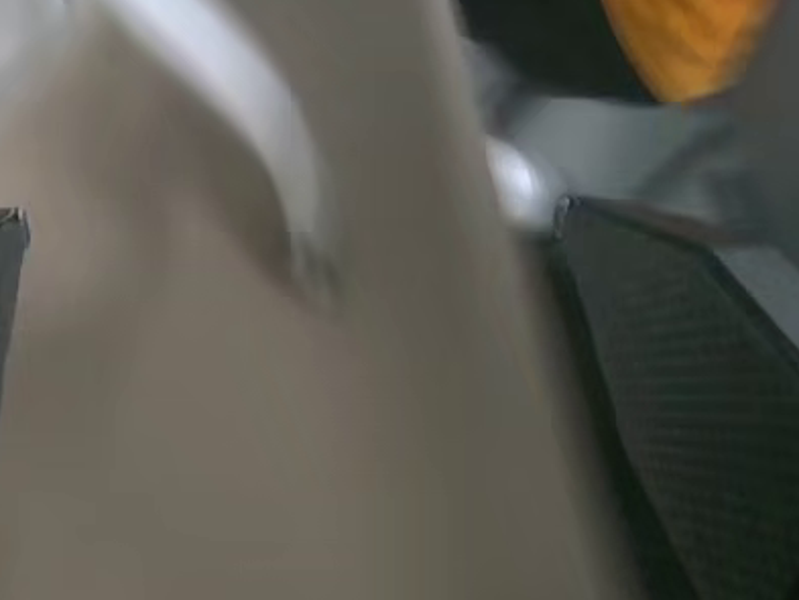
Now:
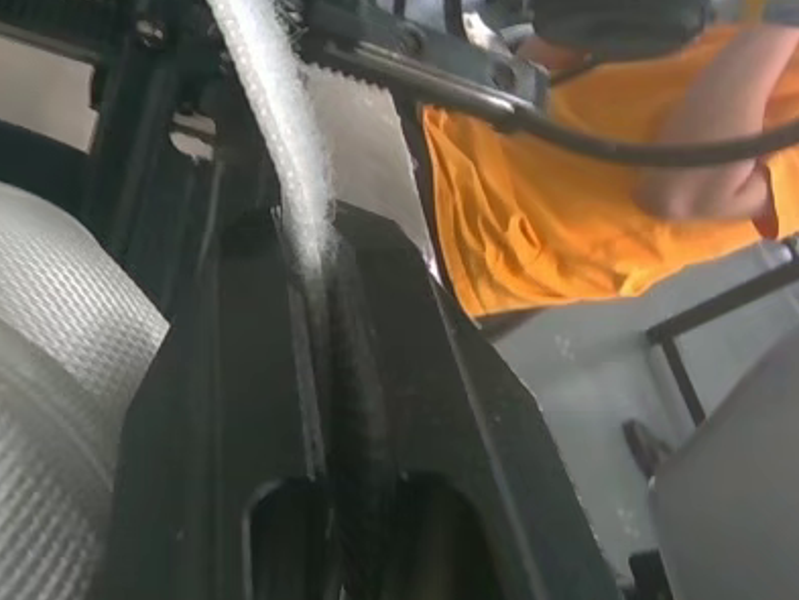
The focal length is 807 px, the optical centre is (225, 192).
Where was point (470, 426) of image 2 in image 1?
on the gripper
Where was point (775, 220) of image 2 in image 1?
out of view
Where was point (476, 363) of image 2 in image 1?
on the gripper
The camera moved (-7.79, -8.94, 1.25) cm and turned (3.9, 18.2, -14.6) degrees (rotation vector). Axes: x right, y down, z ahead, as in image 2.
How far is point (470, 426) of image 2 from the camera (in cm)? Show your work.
Same point in image 1: it moves with the camera, so can't triangulate
Depth ≈ 6.0 cm
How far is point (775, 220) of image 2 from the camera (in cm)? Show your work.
Same point in image 1: out of view, so can't triangulate
Depth ≈ 87.4 cm
